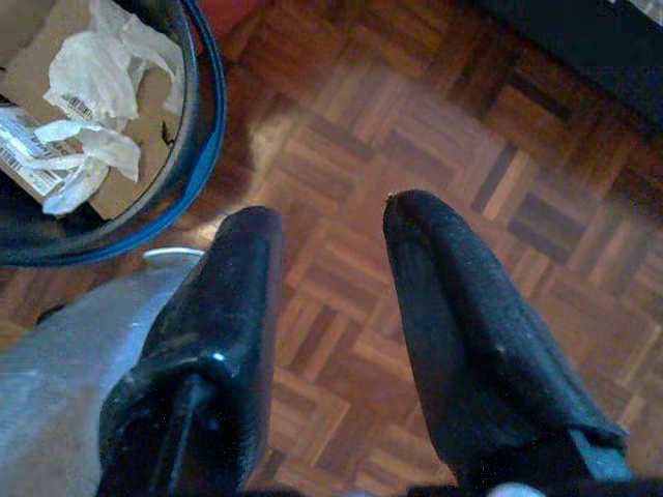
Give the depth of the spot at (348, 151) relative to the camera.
About 67.7 centimeters

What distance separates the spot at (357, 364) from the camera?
About 70.8 centimeters

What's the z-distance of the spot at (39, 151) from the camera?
About 46.8 centimeters

